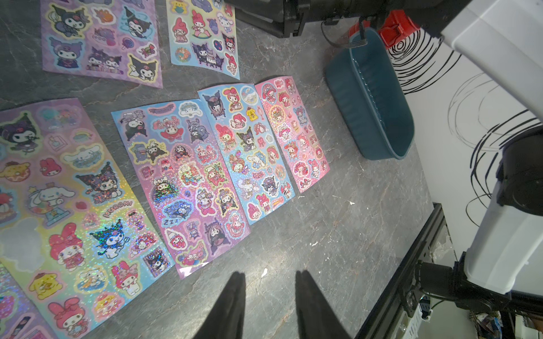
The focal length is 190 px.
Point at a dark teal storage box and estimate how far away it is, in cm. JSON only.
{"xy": [357, 89], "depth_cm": 33.8}
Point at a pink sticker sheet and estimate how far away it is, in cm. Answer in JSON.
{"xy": [278, 92], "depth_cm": 29.5}
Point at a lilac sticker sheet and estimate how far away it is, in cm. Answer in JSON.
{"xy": [99, 36], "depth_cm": 18.3}
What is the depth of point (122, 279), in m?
0.17
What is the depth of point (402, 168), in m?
0.53
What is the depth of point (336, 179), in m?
0.36
